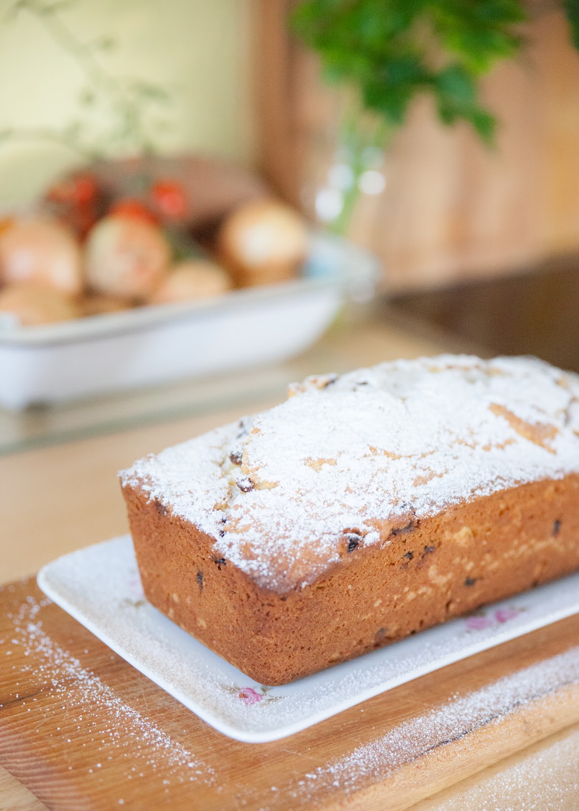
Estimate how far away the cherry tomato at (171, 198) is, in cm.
165.6
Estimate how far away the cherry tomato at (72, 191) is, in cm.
165.3
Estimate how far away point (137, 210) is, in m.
1.627
